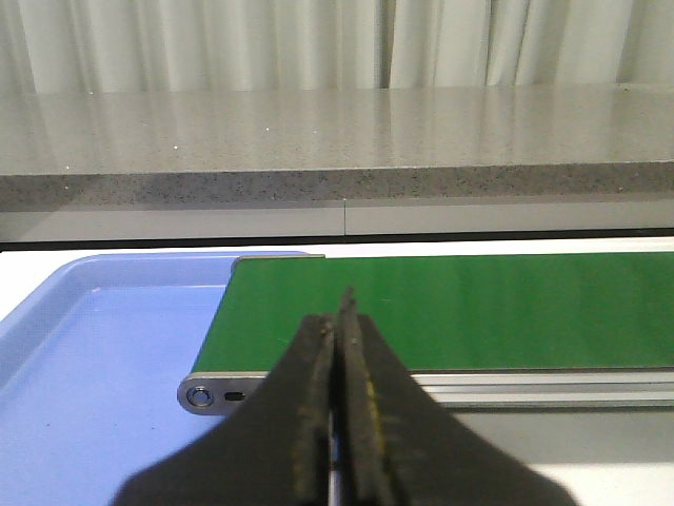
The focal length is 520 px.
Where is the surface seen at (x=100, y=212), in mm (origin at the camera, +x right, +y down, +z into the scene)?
(-279, -20, 611)

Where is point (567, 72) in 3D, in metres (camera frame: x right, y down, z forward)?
(0.502, -0.344, 1.140)

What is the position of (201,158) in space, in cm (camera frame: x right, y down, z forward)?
(-16.8, -8.7, 63.7)

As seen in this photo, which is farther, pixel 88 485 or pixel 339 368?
pixel 88 485

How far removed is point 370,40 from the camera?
1089 mm

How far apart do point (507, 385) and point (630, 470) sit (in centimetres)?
10.0

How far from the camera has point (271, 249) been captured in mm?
608

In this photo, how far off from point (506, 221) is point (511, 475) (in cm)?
59.5

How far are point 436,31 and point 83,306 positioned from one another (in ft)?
2.953

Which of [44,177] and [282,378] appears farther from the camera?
[44,177]

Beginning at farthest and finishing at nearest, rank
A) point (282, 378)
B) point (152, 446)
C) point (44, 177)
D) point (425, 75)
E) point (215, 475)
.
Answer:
point (425, 75), point (44, 177), point (152, 446), point (282, 378), point (215, 475)

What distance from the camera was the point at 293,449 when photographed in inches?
2.63

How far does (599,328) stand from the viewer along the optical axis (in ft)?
1.108

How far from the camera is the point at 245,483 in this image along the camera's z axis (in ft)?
0.197

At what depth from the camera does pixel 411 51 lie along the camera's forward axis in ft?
3.672

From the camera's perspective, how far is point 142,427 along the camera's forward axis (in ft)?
1.158

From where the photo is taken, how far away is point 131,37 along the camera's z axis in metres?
1.055

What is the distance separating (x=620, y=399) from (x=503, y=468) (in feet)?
0.949

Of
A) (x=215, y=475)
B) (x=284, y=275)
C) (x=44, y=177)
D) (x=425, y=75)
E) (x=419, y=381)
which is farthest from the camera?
(x=425, y=75)

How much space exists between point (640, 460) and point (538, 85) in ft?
3.121

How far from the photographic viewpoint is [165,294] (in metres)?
0.515

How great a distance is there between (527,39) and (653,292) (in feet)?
2.893

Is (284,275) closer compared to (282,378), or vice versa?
(282,378)
